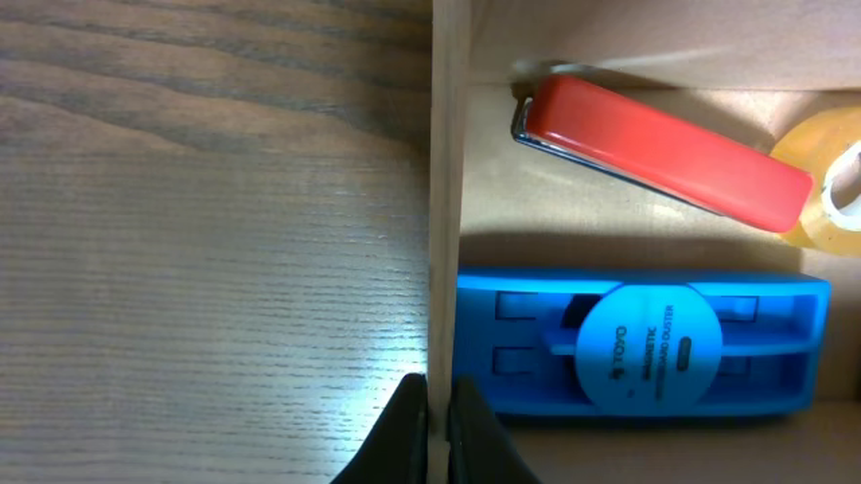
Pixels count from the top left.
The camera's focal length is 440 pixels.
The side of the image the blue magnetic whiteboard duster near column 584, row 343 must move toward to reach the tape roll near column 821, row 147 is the right.
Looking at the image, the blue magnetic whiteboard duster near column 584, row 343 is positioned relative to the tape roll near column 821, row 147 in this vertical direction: down.
